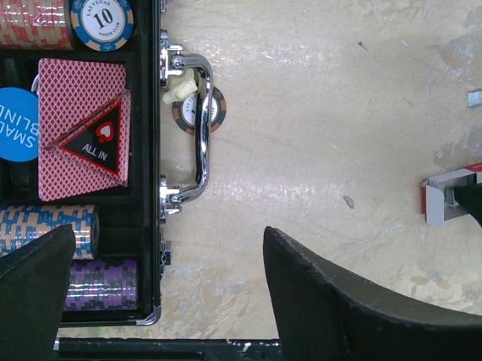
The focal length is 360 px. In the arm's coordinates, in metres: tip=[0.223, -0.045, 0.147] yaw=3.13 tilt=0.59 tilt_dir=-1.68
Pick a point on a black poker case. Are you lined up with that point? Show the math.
Black poker case: at (128, 204)
Where the gripper would land: (164, 171)
Gap right in the picture ≈ -0.026 m
Gap up in the picture ≈ -0.027 m
Picture right, in the arm's axes = (cos(yaw), sin(yaw)) = (cos(3.13), sin(3.13)) = (-1.000, 0.012)
Picture up, in the arm's axes = (-sin(yaw), cos(yaw)) = (-0.012, -1.000)
Move = gap right × picture right + gap up × picture up = -0.026 × (-1.000, 0.012) + (-0.027) × (-0.012, -1.000) = (0.026, 0.027) m
Goal = tip + move = (0.223, -0.045) + (0.026, 0.027) = (0.249, -0.018) m
Distance to move = √(0.026² + 0.027²) = 0.037 m
Lined up (within 0.02 m)? 0.037 ≥ 0.02, so no
